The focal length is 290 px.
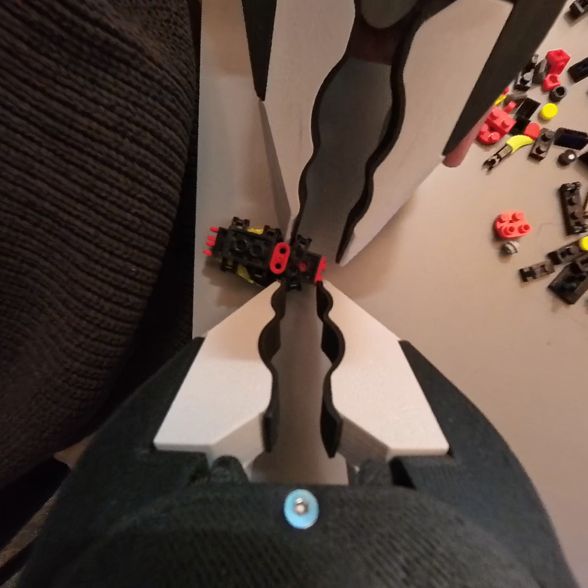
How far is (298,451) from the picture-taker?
15.9 centimetres

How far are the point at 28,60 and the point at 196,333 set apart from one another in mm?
123

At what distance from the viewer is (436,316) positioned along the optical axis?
162mm

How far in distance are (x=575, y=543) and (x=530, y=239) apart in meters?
0.169

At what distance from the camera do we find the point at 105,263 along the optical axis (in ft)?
0.410

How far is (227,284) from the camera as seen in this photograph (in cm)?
16.9

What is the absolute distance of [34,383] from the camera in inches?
5.26

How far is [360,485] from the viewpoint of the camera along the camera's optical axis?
0.177 ft

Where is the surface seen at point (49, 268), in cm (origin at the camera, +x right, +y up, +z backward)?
(-10.0, 1.0, -12.4)

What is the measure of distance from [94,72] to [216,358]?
0.357 feet

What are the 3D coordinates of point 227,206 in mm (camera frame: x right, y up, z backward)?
(-38, 50, -173)

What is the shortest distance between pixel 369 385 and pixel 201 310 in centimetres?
11.9

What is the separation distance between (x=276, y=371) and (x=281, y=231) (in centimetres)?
7.7

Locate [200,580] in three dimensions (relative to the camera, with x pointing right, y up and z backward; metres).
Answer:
(-0.014, -0.042, -0.041)

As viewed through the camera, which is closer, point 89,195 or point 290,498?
point 290,498

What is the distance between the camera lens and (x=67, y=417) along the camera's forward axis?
0.461ft

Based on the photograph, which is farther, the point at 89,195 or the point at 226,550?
the point at 89,195

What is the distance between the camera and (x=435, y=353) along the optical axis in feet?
0.527

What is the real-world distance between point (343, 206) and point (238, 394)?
129 mm

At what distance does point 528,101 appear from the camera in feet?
0.529

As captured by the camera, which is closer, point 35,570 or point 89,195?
point 35,570
